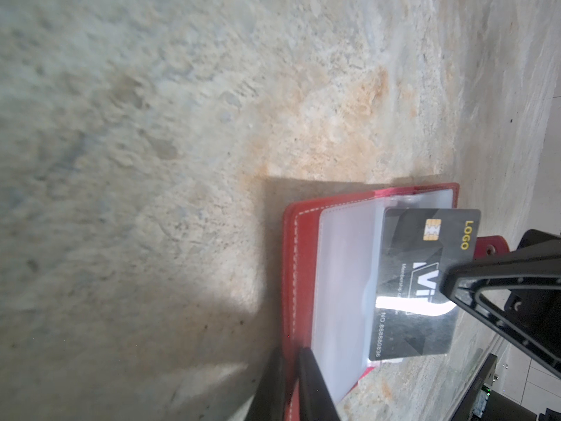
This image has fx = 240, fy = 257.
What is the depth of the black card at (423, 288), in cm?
13.7
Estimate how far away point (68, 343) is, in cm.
5.3
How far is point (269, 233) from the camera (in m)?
0.083
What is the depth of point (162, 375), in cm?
6.7
